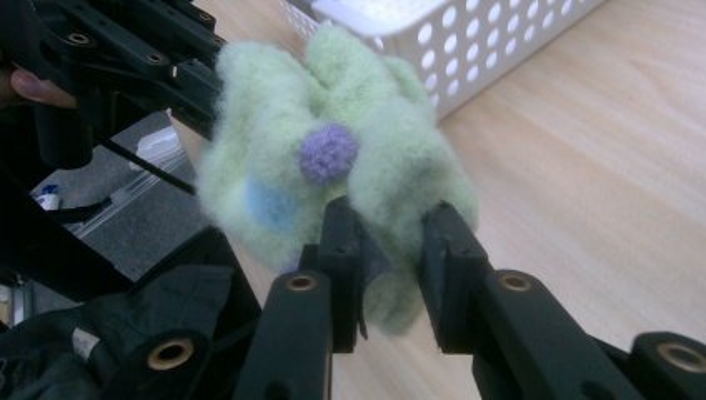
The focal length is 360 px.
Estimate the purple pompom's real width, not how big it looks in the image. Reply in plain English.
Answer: It's about 17 mm across.
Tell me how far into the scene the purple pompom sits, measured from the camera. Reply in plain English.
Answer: Around 94 mm.
